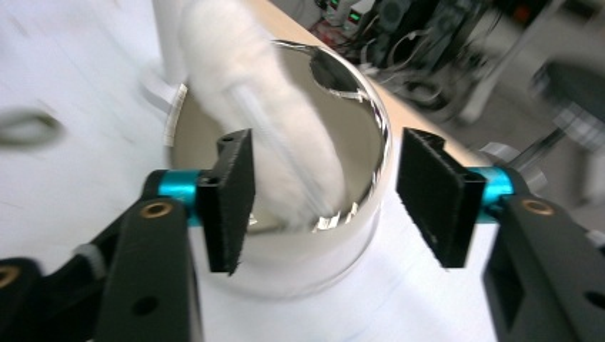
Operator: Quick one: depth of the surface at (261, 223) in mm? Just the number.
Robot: 142
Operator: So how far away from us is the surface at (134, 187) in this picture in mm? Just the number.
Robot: 226
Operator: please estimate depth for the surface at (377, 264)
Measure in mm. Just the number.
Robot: 236
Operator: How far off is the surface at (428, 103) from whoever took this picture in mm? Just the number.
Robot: 1442
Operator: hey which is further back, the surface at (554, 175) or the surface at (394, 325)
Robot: surface at (554, 175)
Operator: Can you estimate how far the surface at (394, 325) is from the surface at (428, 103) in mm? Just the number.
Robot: 1402
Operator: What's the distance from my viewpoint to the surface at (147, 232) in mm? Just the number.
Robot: 66
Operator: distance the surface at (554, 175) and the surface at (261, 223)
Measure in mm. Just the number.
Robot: 1687
